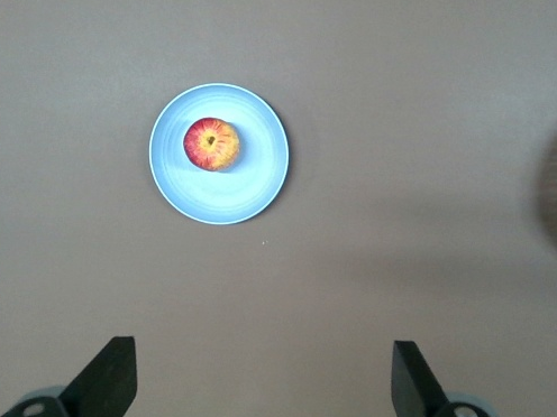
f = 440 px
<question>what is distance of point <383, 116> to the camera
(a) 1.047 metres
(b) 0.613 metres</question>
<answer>b</answer>
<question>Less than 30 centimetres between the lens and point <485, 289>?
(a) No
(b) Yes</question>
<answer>a</answer>
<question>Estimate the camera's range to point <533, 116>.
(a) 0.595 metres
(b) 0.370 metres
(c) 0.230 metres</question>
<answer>a</answer>
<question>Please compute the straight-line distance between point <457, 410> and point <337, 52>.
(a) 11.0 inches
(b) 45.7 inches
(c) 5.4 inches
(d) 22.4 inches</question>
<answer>d</answer>
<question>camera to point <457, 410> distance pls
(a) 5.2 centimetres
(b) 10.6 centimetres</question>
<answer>b</answer>
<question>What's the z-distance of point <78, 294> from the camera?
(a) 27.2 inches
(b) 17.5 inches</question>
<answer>a</answer>
